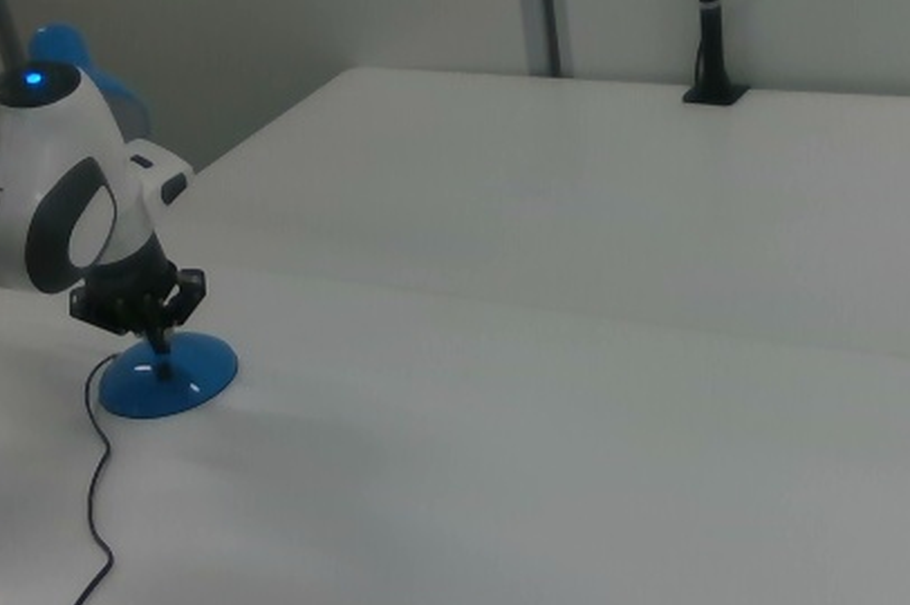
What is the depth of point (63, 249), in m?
1.044
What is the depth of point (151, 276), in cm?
123.0
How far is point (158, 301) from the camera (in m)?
1.280
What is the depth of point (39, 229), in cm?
102.9
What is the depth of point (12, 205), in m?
1.029
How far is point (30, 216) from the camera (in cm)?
102.7
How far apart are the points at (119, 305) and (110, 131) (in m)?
0.216
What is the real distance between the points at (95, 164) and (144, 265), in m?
0.151
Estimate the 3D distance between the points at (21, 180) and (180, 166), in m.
0.192
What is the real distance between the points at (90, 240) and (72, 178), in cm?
5.1
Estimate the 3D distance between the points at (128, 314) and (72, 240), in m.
0.239
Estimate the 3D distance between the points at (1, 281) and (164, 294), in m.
0.232
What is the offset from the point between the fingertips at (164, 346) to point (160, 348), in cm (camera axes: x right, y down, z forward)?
-0.1, 0.3, -1.3
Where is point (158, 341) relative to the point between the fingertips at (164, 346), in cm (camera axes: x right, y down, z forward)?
-0.2, -0.4, -1.8
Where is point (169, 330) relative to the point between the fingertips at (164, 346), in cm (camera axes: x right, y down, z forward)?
1.2, -1.5, -2.9
